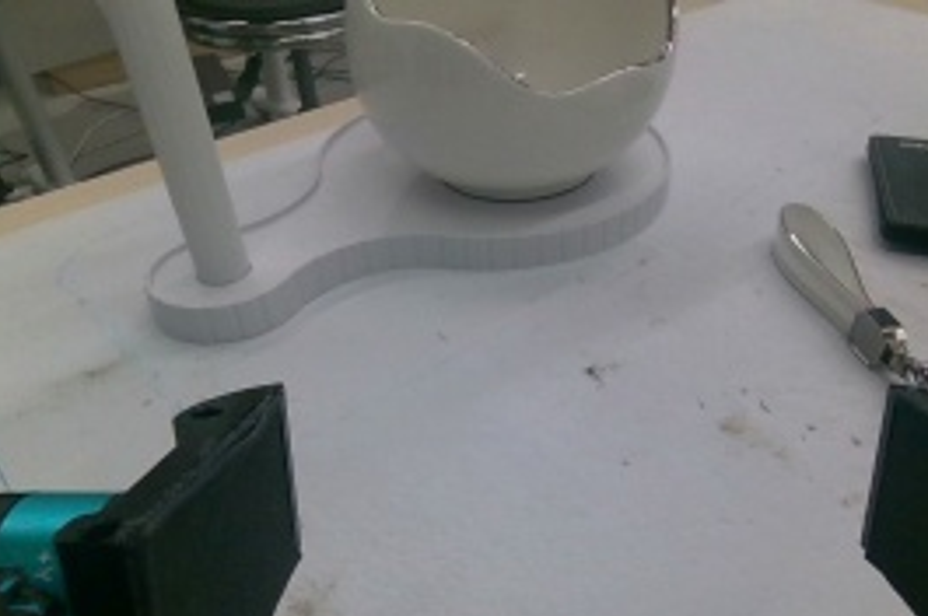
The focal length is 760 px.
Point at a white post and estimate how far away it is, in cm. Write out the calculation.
Location: (166, 71)
Edge pixels: (154, 146), (207, 127)
Apparent size = sqrt((207 - 154)**2 + (146 - 127)**2) = 56 px
Physical size ~ 1.8 cm
Depth = focal length * physical size / apparent size = 760 * 1.8 / 56 = 24.4 cm
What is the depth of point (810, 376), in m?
0.263
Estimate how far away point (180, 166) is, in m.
0.256
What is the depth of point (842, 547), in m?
0.210
